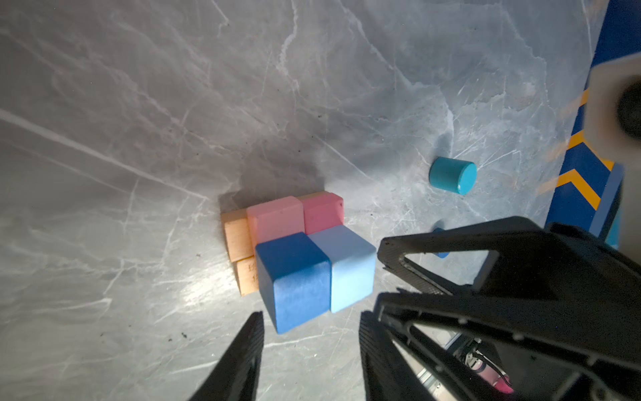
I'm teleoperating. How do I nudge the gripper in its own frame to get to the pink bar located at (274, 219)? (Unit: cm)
1.9 cm left / 2.3 cm up / 4.3 cm forward
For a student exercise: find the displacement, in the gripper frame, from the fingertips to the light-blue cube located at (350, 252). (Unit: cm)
2.1 cm right / 1.0 cm up / 3.2 cm forward
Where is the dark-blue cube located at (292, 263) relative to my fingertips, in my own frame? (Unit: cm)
0.8 cm left / 1.4 cm up / 2.0 cm forward
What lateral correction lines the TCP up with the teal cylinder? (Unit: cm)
13.4 cm right
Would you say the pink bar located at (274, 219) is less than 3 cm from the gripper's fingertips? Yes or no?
no
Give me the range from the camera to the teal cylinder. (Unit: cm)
about 21.0 cm
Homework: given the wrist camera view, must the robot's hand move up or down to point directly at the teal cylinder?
up
